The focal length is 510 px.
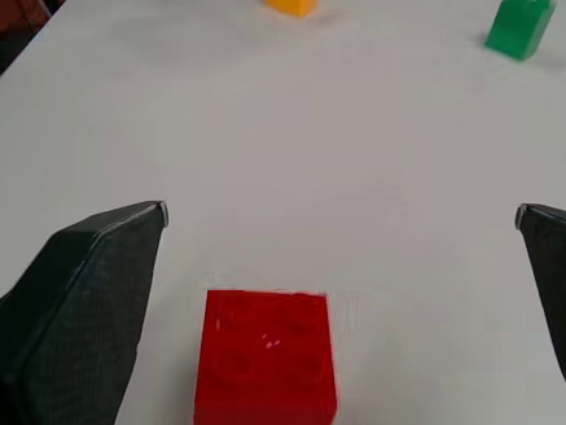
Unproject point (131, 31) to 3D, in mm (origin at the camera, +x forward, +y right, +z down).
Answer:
(313, -92, -111)

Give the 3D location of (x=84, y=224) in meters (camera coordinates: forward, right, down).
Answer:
(0.081, -0.031, 0.002)

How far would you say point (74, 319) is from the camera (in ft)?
0.22

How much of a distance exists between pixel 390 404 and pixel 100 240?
10.7cm

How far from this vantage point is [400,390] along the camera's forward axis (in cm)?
15.2

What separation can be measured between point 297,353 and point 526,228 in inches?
2.28

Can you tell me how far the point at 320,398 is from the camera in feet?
0.38

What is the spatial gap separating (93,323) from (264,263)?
0.387ft

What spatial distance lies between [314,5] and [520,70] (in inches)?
6.21

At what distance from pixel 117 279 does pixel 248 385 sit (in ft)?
0.16

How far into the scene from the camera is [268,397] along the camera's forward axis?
0.11 meters

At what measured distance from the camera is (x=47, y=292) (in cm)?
6.5

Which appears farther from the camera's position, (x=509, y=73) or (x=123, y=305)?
(x=509, y=73)

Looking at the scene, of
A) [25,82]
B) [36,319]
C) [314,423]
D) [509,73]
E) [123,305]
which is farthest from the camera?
[509,73]

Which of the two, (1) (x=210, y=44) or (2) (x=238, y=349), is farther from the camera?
(1) (x=210, y=44)

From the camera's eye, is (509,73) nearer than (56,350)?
No

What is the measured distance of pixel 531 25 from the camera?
1.136ft

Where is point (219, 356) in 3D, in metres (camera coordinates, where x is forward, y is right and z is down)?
(0.118, -0.014, 0.032)

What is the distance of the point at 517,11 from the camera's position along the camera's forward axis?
35.1 centimetres

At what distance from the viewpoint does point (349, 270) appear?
0.19 m

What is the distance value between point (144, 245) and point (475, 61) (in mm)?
325

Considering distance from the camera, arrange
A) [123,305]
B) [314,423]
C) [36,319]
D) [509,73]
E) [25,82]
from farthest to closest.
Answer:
[509,73]
[25,82]
[314,423]
[123,305]
[36,319]

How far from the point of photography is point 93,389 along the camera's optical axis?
0.232 ft
